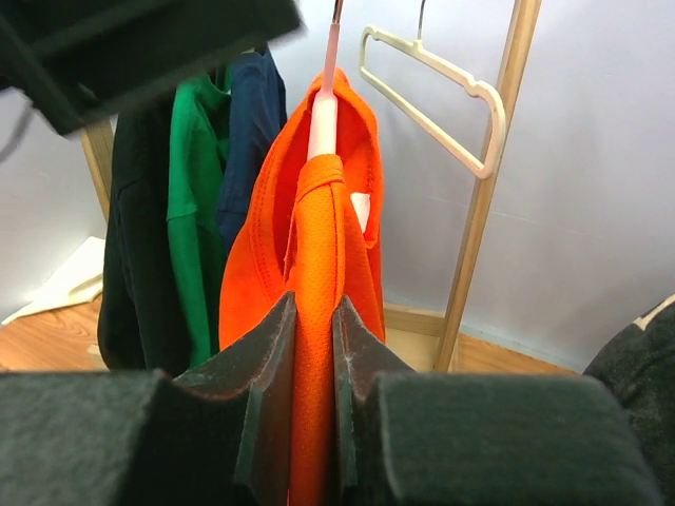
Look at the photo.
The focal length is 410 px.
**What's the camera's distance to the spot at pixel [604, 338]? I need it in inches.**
26.4

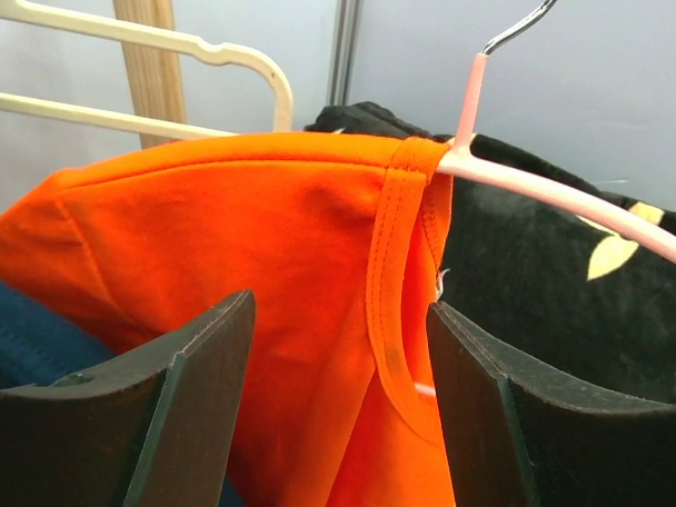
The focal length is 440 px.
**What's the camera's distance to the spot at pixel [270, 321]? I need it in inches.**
7.3

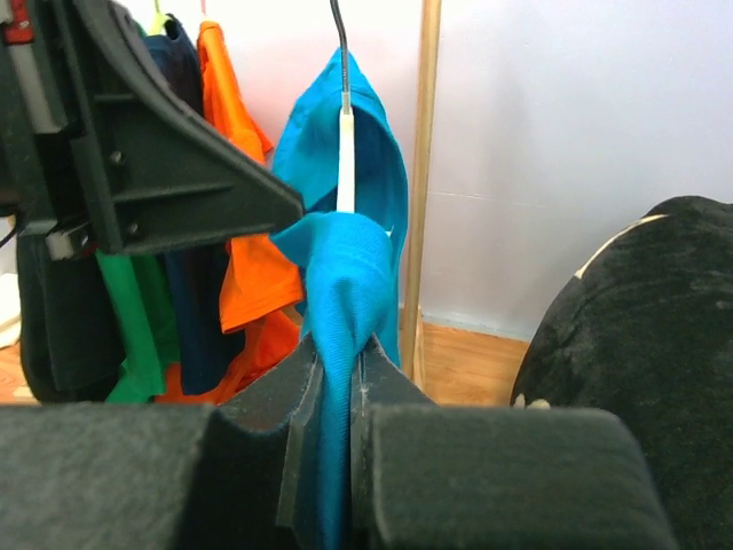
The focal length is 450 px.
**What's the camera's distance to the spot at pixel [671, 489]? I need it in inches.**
10.0

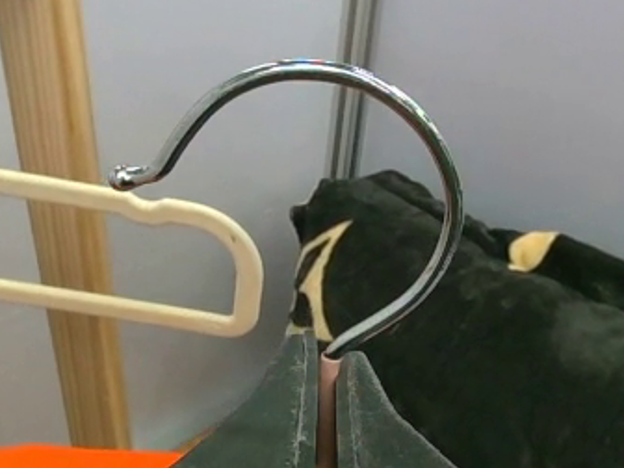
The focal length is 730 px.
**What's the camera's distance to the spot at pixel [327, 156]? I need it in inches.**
33.3

